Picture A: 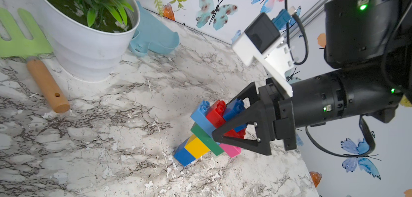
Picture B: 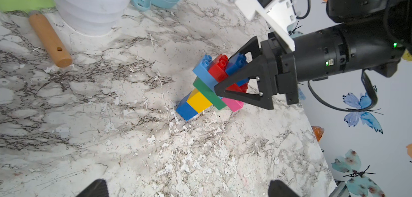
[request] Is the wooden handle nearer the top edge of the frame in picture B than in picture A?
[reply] yes
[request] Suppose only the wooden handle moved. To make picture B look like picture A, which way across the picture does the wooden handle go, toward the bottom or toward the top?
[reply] toward the bottom
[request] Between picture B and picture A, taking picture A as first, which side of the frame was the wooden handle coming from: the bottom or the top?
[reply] the bottom
